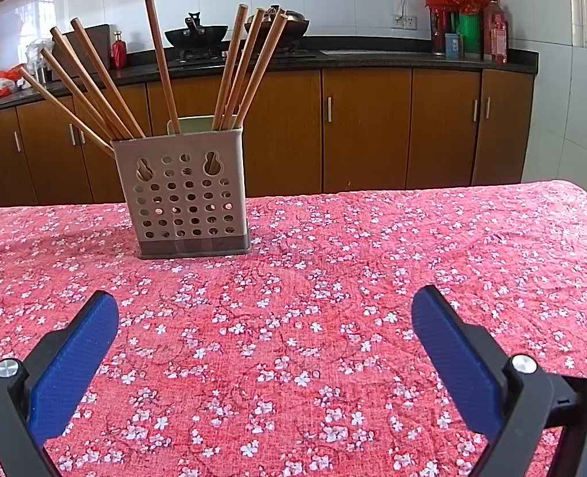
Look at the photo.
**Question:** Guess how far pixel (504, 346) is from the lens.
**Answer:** 0.251 m

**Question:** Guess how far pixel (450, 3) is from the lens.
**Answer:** 1.506 m

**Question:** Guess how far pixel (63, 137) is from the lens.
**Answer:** 1.374 m

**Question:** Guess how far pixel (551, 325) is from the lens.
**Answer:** 0.261 m

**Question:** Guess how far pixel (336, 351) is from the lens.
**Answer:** 0.270 m

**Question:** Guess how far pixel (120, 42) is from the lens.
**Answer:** 1.589 m

